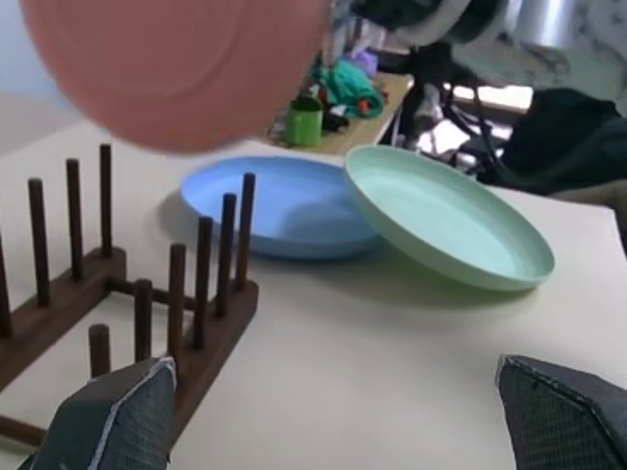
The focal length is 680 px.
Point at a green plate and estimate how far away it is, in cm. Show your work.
Position in the image: (438, 215)
Endpoints: (347, 167), (548, 275)
Size in pixels = √((548 - 347)² + (275 - 167)²) = 228 px
True size ≈ 19.2 cm
Distance from the camera = focal length · true size / size in pixels = 680 · 19.2 / 228 = 57.3 cm
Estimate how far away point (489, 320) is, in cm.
47.9
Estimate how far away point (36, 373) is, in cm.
36.7
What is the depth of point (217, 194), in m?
0.597
